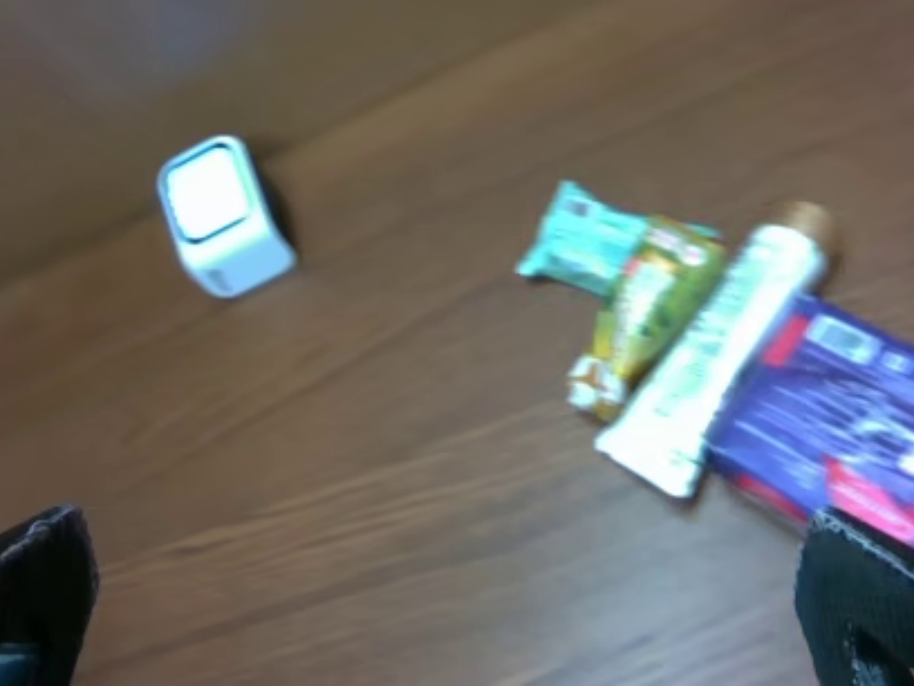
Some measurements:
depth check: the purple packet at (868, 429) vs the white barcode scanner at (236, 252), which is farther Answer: The farther one is the white barcode scanner.
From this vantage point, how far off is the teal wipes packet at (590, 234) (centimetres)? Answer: Its depth is about 55.8 centimetres.
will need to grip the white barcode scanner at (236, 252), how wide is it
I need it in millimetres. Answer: 96 millimetres
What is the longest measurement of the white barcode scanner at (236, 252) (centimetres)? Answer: around 14.1 centimetres
